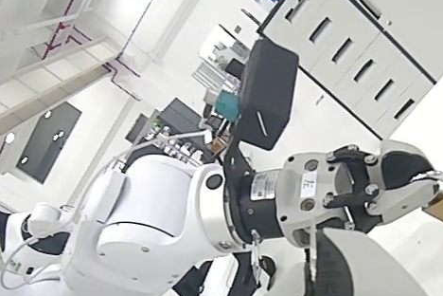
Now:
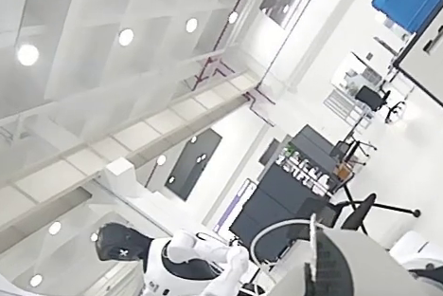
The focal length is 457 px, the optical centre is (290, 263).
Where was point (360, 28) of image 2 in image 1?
out of view
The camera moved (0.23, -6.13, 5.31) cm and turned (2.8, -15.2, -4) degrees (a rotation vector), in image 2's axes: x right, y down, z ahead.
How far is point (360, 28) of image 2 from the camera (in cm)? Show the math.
Same point in image 1: out of view, so can't triangulate
Estimated depth ≈ 558.1 cm
